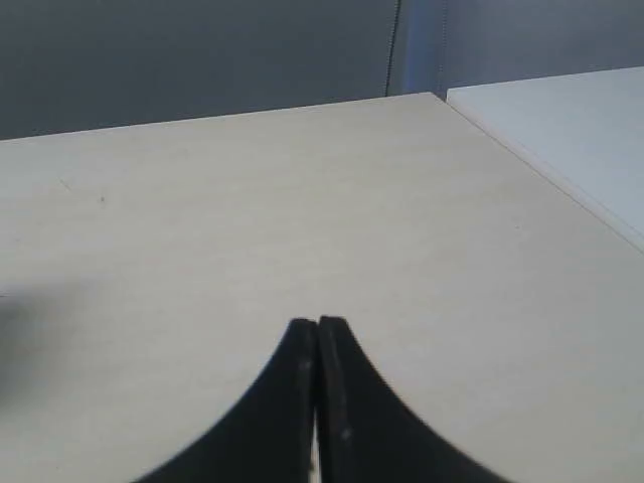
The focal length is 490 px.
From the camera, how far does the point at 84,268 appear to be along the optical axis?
0.412 m

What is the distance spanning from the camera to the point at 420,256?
16.44 inches

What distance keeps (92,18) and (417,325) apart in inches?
28.44

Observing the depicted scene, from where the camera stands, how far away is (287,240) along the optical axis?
1.432 feet

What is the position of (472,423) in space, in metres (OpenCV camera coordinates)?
(0.090, 0.119, 0.295)

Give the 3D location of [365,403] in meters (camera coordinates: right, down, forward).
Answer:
(0.007, 0.029, 0.080)

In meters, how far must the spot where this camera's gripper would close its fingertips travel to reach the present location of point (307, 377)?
0.032

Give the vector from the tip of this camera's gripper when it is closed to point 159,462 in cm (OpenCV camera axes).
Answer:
(-8.9, 10.2, 15.8)

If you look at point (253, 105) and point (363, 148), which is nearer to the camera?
point (363, 148)

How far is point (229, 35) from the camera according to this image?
0.827 metres

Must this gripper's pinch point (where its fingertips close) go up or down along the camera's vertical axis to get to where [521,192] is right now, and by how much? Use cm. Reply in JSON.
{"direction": "up", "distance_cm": 6.0}

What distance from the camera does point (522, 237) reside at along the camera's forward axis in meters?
0.435

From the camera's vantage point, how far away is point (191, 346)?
34.3 centimetres

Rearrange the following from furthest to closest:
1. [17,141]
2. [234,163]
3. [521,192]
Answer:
[17,141]
[234,163]
[521,192]

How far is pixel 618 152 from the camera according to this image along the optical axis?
1.801ft

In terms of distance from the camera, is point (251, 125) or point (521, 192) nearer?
point (521, 192)

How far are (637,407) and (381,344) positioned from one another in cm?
15.7

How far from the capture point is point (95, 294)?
1.268ft

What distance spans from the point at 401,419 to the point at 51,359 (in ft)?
1.083

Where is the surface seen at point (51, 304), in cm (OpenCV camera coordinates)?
(-20.3, 6.3, 37.8)

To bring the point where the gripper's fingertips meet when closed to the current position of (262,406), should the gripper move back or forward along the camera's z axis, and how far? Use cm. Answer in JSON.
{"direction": "back", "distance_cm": 4.2}

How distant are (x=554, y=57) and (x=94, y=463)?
3.121ft

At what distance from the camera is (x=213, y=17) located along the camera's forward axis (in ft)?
2.651

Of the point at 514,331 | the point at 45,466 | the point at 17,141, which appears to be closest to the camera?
the point at 45,466

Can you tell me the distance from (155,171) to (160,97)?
1.256ft

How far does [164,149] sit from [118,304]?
250 millimetres
